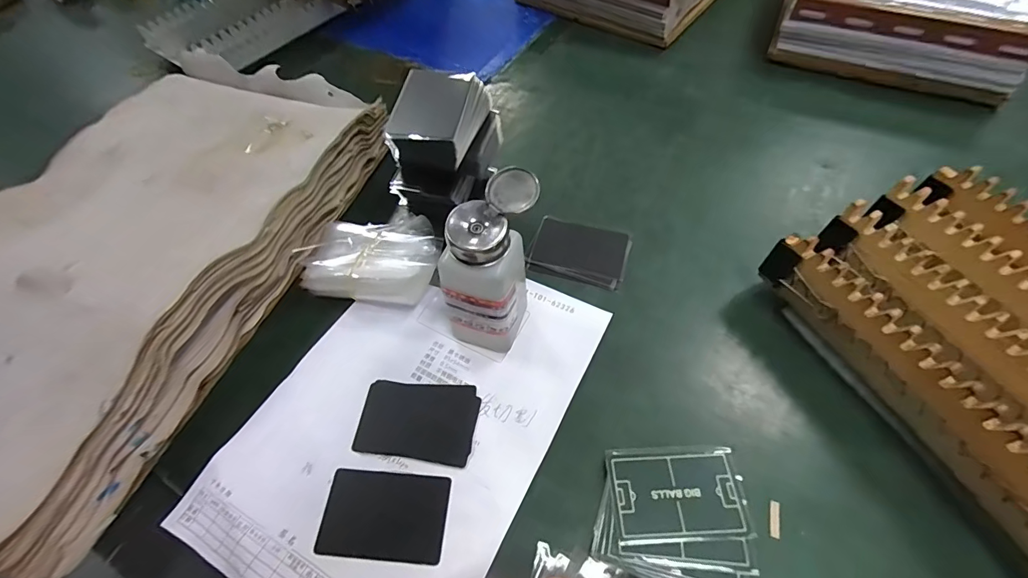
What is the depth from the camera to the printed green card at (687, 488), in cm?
29.8
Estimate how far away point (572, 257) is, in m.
0.42
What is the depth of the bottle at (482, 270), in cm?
32.6
